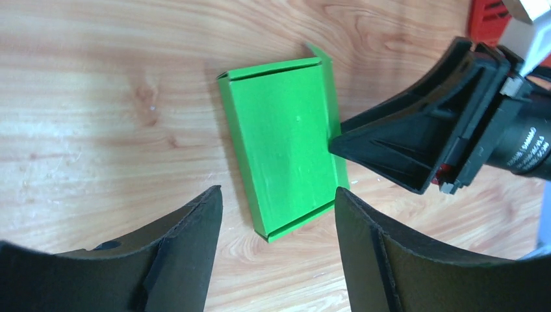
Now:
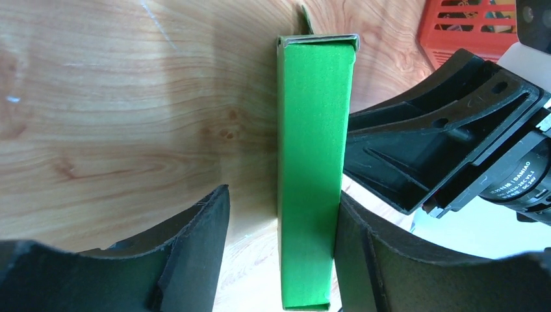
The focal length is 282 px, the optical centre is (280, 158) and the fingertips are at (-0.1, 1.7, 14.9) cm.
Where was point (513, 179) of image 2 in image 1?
[521, 147]
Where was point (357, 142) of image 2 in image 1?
[362, 136]
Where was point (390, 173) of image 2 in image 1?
[398, 159]
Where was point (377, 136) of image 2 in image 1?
[375, 128]
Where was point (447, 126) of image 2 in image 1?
[427, 109]
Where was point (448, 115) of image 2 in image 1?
[429, 99]
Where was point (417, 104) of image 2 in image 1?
[418, 92]
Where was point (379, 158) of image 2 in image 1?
[384, 146]
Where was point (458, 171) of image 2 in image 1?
[455, 147]
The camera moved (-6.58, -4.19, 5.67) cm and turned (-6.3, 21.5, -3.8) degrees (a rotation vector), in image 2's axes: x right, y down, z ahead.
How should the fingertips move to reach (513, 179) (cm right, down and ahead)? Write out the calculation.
Same point in image 1: (521, 147)
Lens distortion: small
With the camera's turn undone = (521, 147) rotated by (6.3, -21.5, 3.8) degrees = (379, 131)
Disparity in x = 379 - 513 = -134 px
Pixels from centre = 379 - 280 = 99 px
Depth = (focal length * move right - pixels from centre * move ahead) / disparity = (282 * (-6.58) - 99 * 5.67) / (-134) = (-1855.56 - 561.33) / (-134) = -2416.89 / (-134) = 18.0 cm
Right of the camera: about 15.1 cm
Down from the camera: about 1.3 cm
From the fingertips = (right, down, depth) - fingertips = (15.1, 1.3, 18.0) - (-0.1, 1.7, 14.9) = (15.2, -0.4, 3.1) cm
Between the fingers? no
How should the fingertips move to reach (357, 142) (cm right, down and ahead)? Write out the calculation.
Same point in image 1: (362, 136)
Lens distortion: small
With the camera's turn undone = (362, 136) rotated by (6.3, -21.5, 3.8) degrees = (257, 107)
Disparity in x = 257 - 357 = -100 px
Pixels from centre = 257 - 280 = -23 px
Depth = (focal length * move right - pixels from centre * move ahead) / disparity = (282 * (-6.58) - (-23) * 5.67) / (-100) = (-1855.56 - (-130.41)) / (-100) = -1725.15 / (-100) = 17.3 cm
Right of the camera = (x - centre x) * depth / focal length = (357 - 280) * 17.3 / 282 = 4.7 cm
Down from the camera = (y - centre y) * depth / focal length = (142 - 158) * 17.3 / 282 = -1.0 cm
From the fingertips = (right, down, depth) - fingertips = (4.7, -1.0, 17.3) - (-0.1, 1.7, 14.9) = (4.8, -2.7, 2.4) cm
Between the fingers? no
